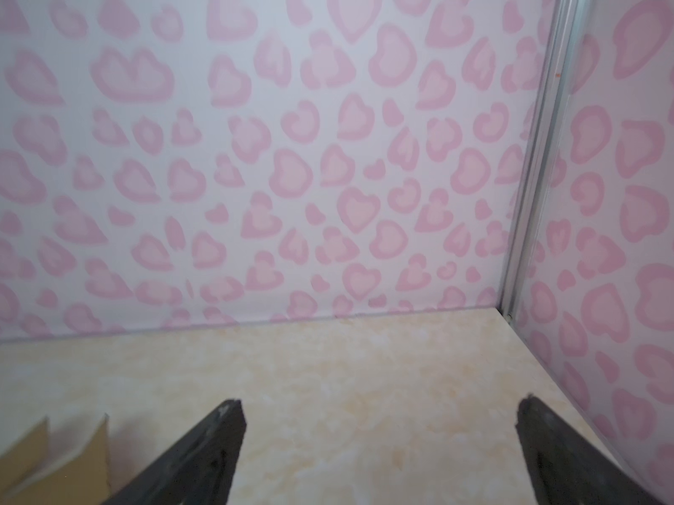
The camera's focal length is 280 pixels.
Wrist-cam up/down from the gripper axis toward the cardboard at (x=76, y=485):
down
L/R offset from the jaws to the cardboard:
left 11.3 in
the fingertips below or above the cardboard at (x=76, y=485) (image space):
above
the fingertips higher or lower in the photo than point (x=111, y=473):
higher
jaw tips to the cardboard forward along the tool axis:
3.2 in
